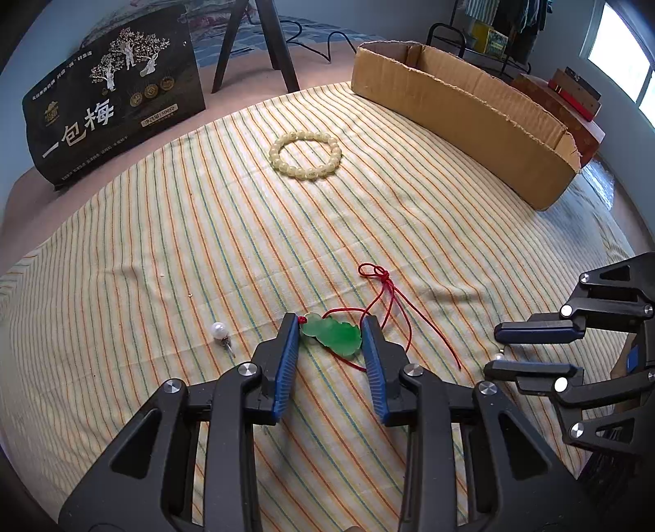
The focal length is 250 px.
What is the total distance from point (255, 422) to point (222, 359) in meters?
0.06

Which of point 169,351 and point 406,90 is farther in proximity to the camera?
point 406,90

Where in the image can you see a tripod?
(278, 42)

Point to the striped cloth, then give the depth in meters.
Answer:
[163,228], 0.148 meters

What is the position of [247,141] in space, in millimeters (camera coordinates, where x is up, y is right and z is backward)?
(101, -69, -195)

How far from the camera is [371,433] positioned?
0.324 ft

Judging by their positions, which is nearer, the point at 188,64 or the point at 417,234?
the point at 417,234

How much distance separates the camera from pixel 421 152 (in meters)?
0.20

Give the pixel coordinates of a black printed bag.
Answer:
[110,102]

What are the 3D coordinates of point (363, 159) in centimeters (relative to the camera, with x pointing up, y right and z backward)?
(7.8, 2.8, -18.8)

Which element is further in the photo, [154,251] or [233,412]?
[154,251]

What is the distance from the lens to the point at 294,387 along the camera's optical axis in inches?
4.27

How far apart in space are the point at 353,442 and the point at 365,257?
0.10m

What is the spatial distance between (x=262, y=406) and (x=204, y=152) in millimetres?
202

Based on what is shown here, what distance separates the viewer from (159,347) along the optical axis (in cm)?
11.0

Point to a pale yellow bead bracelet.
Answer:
(305,154)

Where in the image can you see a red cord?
[385,278]

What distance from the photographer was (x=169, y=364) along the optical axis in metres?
0.11

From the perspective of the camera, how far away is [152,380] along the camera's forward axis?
10.0 centimetres

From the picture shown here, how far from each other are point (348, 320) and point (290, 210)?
78mm

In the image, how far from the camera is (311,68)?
12.21 inches

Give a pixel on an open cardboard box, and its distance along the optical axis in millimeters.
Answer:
(470, 119), 173 millimeters

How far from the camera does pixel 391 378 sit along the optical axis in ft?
0.25
